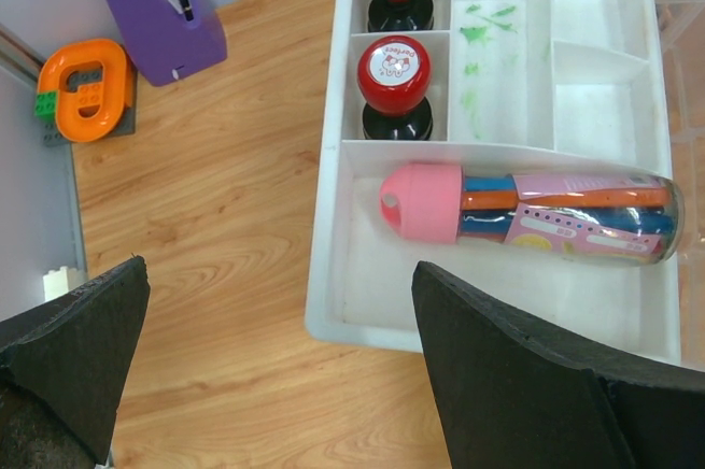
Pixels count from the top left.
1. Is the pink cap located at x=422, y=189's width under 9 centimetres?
Yes.
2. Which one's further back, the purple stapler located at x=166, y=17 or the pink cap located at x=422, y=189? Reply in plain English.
The purple stapler is further away.
